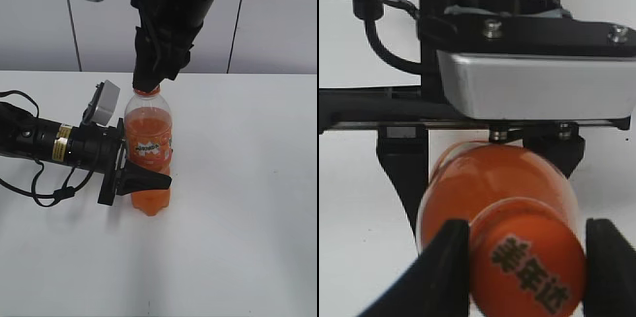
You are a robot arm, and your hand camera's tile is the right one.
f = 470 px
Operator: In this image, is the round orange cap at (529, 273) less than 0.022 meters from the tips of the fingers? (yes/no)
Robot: yes
